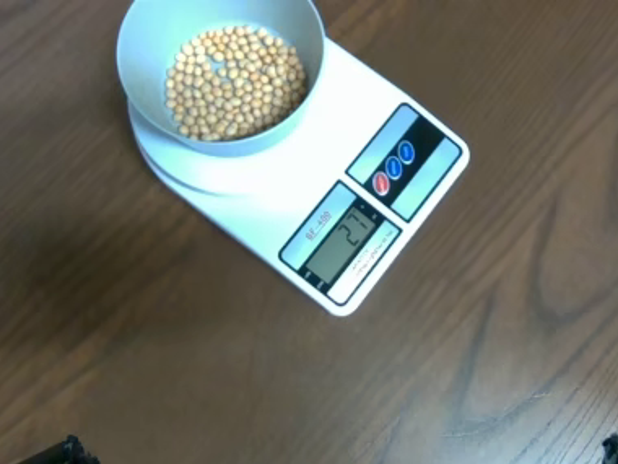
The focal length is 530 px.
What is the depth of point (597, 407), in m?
0.360
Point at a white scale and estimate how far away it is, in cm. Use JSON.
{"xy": [324, 201], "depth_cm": 35.5}
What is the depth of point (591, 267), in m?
0.377
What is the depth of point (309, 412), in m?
0.352
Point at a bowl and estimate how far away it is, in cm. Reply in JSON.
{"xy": [150, 26], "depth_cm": 31.8}
